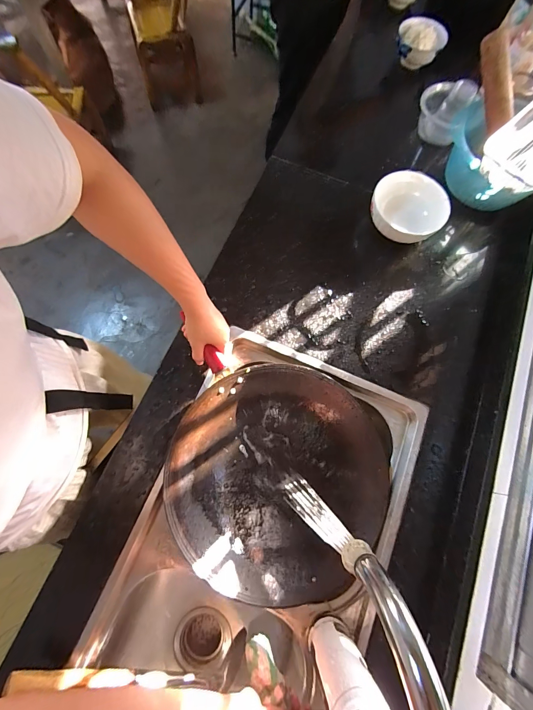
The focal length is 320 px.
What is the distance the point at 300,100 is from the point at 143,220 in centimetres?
109.7

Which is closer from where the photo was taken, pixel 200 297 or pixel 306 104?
pixel 200 297

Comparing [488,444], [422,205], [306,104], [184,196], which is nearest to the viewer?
[488,444]

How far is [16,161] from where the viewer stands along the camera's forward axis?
8.85 inches

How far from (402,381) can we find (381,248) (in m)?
0.280

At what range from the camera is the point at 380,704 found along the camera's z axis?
1.075ft

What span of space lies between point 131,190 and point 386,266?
49.7cm

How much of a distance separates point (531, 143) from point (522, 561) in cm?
70.8

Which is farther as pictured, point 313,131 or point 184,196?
point 184,196

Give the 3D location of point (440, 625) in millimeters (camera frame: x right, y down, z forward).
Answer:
(243, 380, 448)

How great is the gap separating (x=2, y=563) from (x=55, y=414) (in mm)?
757

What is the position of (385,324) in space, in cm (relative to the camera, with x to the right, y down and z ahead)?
(22.9, -5.8, 61.8)

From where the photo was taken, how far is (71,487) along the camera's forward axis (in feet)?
1.612

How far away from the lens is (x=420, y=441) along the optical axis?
56.8 cm

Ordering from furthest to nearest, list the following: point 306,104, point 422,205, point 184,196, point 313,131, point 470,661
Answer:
point 184,196 → point 313,131 → point 306,104 → point 422,205 → point 470,661

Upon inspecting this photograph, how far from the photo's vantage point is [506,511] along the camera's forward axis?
0.462m

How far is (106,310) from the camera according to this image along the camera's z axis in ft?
4.482

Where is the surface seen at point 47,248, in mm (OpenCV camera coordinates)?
(-1032, -501, 1460)

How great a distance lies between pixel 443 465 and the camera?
1.793 feet

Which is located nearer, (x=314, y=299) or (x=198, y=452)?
(x=198, y=452)

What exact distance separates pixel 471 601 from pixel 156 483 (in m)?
0.491

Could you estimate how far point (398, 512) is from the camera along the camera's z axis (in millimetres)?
529

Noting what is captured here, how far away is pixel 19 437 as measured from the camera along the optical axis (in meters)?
0.301
